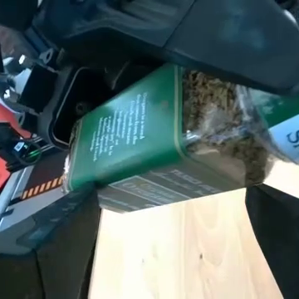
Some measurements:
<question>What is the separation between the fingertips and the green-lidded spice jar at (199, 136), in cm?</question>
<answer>Around 4.1 cm.</answer>
